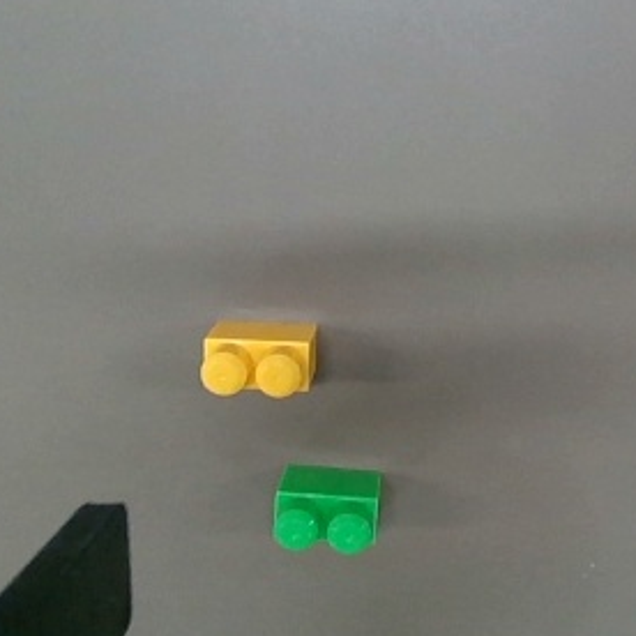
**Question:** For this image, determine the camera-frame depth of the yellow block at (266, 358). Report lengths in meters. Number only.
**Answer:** 0.521

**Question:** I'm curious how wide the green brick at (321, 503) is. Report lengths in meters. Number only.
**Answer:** 0.044

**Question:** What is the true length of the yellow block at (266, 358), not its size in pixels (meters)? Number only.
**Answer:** 0.063

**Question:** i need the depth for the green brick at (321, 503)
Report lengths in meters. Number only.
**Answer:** 0.538

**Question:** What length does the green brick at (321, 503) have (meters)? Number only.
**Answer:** 0.062

